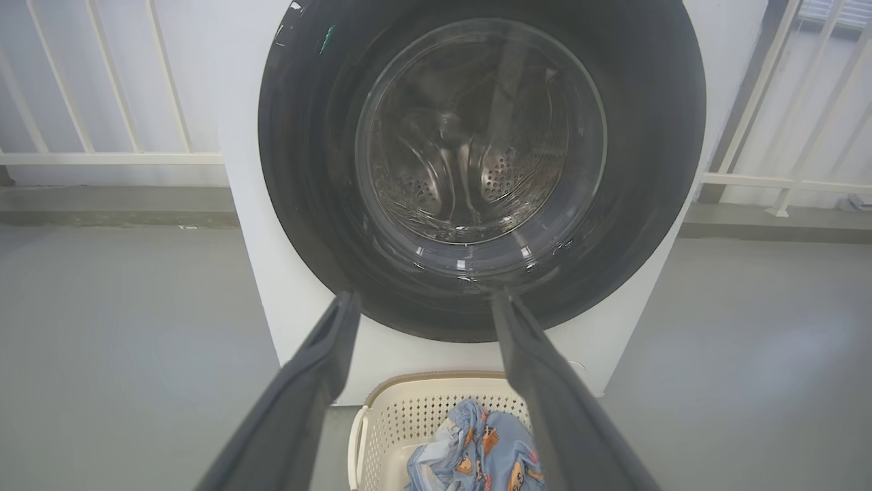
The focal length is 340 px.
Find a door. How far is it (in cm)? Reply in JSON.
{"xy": [653, 136], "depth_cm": 36.9}
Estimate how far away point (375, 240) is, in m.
0.43
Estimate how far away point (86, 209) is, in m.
1.10
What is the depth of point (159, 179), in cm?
123.7
